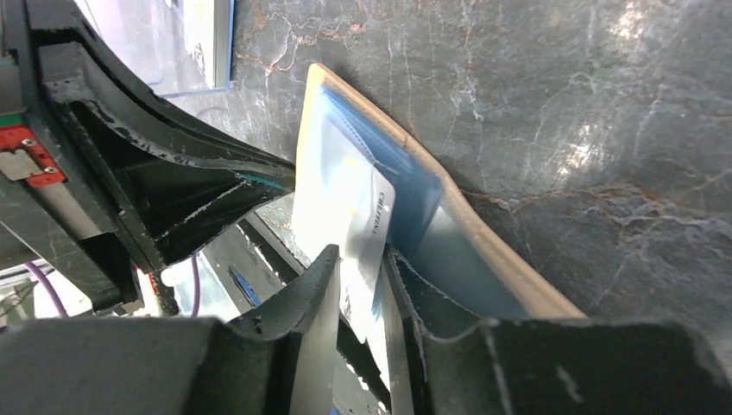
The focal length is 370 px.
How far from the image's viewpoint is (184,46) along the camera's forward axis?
320 mm

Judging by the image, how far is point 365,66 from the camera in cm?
14.0

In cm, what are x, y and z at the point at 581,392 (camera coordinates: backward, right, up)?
(-3.0, 1.8, -1.5)

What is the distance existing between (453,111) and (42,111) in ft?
0.358

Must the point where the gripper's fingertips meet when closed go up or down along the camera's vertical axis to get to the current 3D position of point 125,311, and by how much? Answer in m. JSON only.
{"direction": "down", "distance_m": 0.025}

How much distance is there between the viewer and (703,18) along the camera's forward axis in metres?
0.066

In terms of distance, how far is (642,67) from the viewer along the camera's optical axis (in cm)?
7.4

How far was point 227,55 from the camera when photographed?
23.5 cm

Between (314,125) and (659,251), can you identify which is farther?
(314,125)

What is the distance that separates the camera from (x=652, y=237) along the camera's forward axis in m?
0.080

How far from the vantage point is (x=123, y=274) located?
151mm

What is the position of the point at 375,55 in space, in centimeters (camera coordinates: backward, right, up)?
(-13.4, 0.4, 5.5)

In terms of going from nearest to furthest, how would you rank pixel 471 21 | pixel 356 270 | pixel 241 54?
1. pixel 471 21
2. pixel 356 270
3. pixel 241 54

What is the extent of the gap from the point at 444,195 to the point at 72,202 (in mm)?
112

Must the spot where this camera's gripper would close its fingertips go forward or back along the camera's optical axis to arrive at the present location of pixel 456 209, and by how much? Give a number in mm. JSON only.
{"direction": "back", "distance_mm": 33}

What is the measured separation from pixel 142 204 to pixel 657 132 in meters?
0.168

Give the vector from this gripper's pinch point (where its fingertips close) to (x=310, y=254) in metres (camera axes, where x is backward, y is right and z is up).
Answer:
(-0.044, -0.027, -0.006)

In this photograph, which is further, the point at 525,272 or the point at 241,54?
the point at 241,54

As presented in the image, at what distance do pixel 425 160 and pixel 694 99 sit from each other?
0.069 m

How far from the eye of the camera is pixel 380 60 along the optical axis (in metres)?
0.133

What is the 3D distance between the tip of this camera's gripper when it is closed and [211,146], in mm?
76

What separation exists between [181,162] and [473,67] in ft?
0.349

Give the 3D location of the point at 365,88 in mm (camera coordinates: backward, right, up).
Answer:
(-143, 1, 46)

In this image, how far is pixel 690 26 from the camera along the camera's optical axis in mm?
67

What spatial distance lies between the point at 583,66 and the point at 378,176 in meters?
0.069

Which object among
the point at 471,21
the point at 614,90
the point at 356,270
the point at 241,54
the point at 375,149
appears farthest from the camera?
the point at 241,54
